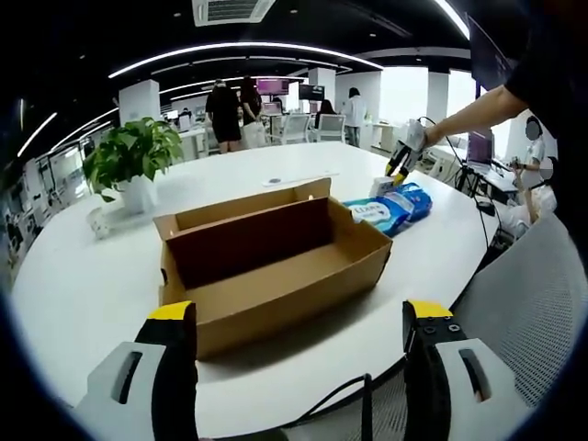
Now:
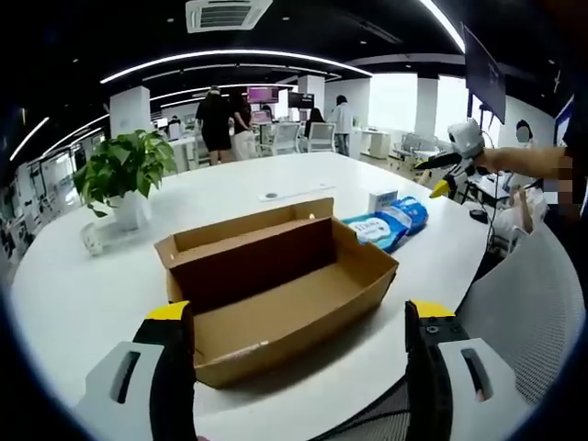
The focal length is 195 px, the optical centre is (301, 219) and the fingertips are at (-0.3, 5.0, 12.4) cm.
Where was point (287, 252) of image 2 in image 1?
[282, 228]
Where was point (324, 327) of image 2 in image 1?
[314, 301]
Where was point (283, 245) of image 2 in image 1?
[279, 222]
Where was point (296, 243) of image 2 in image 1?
[291, 220]
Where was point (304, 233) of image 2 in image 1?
[299, 211]
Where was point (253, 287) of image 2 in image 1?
[249, 262]
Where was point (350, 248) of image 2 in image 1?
[346, 228]
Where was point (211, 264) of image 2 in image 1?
[208, 237]
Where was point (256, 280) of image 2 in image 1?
[252, 256]
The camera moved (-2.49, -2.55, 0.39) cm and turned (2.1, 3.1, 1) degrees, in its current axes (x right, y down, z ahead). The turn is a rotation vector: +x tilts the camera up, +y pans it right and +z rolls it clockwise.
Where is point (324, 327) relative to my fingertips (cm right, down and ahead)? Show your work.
Same point in image 1: (314, 301)
Lens distortion: too large to triangulate
Depth by eye ≈ 19.6 cm
Right of the camera ≈ 2.7 cm
Down from the camera ≈ 12.3 cm
Offset = (right, down, depth) - fingertips = (2.7, 12.3, 19.6) - (-0.3, 5.0, 12.4) = (3.0, 7.3, 7.2) cm
Between the fingers? no
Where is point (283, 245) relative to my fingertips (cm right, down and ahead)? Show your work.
Same point in image 1: (279, 222)
Lens distortion: small
Corrected for the turn = (279, 222) rotated by (-2.1, -3.1, -1) degrees = (268, 230)
Parallax in x = 268 - 283 = -15 px
Pixels from centre = 268 - 301 = -33 px
Depth = (focal length * move right - pixels from centre * move ahead) / parallax = (195 * (-2.49) - (-33) * 0.39) / (-15) = (-485.55 - (-12.87)) / (-15) = -472.68 / (-15) = 31.5 cm
Right of the camera = (x - centre x) * depth / focal length = (283 - 301) * 31.5 / 195 = -2.9 cm
Down from the camera = (y - centre y) * depth / focal length = (245 - 219) * 31.5 / 195 = 4.2 cm
Offset = (right, down, depth) - fingertips = (-2.9, 4.2, 31.5) - (-0.3, 5.0, 12.4) = (-2.6, -0.8, 19.1) cm
Between the fingers? no
